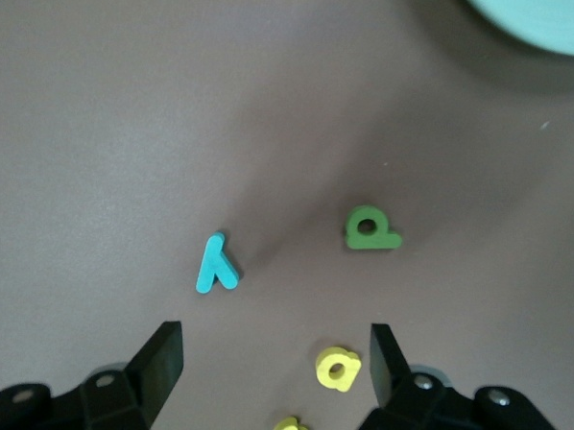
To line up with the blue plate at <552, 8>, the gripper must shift right.
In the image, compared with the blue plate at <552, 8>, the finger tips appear lower.
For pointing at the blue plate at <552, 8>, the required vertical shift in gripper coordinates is up.
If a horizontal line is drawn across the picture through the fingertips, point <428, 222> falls above it.
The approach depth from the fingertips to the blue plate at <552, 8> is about 5.3 cm.
